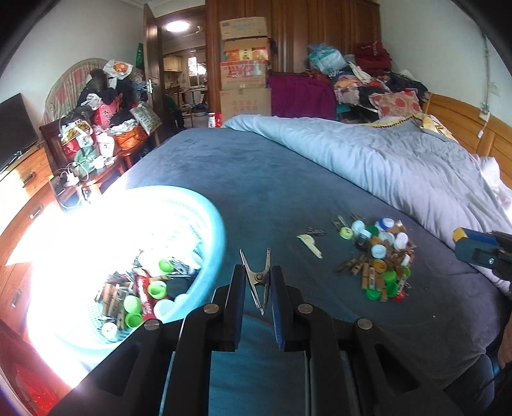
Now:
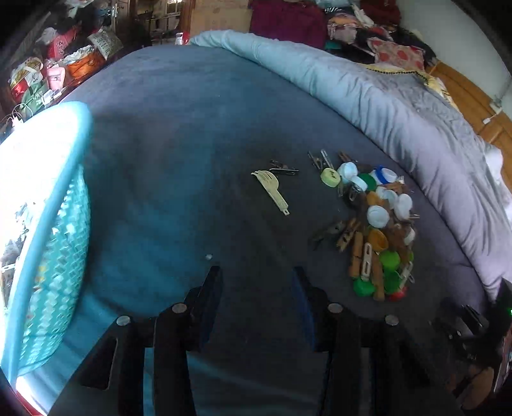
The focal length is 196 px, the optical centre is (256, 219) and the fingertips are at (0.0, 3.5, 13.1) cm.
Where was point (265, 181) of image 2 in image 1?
[305, 240]
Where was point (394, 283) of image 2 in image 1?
[394, 289]
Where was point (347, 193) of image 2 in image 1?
[357, 241]
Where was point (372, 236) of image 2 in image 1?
[375, 263]
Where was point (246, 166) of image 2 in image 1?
[293, 233]
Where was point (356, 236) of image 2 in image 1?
[364, 265]
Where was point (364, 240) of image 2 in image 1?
[369, 266]
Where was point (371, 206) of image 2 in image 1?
[373, 246]
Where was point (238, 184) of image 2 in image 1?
[290, 244]
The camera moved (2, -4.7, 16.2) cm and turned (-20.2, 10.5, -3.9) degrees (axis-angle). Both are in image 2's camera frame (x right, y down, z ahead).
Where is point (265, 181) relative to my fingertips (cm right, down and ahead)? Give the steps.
Match in image 1: (305, 240)
Lens distortion: small
Corrected for the turn = (305, 240) rotated by (20.2, -10.5, 3.9) degrees = (269, 172)
Disparity in y = 172 - 181 = -9 px, too small to triangulate
Depth: about 23.8 cm
Right of the camera = (x - centre x) * depth / focal length = (265 - 256) * 23.8 / 196 = 1.1 cm
Down from the camera = (y - centre y) * depth / focal length = (181 - 219) * 23.8 / 196 = -4.6 cm
From the fingertips = (right, down, depth) - fingertips = (1.1, -4.6, 23.8) - (0.0, 3.5, 13.1) = (1.1, -8.1, 10.7) cm
Between the fingers? no
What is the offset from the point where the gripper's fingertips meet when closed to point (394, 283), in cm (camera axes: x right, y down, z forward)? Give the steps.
Match in image 1: (394, 289)
Lens distortion: too large to triangulate
Depth: about 19.0 cm
Right of the camera: about 17.1 cm
Down from the camera: about 7.9 cm
From the fingertips = (right, down, depth) - fingertips = (17.1, 7.9, 19.0) - (0.0, 3.5, 13.1) = (17.1, 4.4, 5.9) cm
Between the fingers? no
